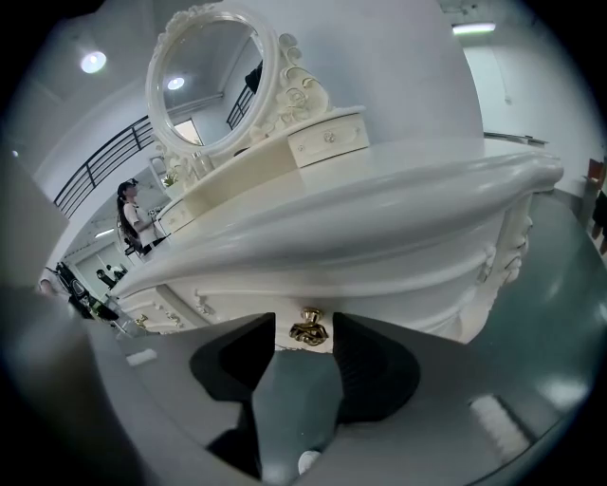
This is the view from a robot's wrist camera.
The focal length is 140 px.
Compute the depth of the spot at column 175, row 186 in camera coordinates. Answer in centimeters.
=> 36.6 cm.
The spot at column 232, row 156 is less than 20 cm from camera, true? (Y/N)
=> N.
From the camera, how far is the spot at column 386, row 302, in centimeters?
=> 10.7 cm.
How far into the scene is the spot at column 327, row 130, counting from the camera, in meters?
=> 0.247 m.
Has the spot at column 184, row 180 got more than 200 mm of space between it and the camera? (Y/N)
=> Y.
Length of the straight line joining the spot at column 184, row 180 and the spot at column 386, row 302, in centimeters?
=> 63.6 cm.
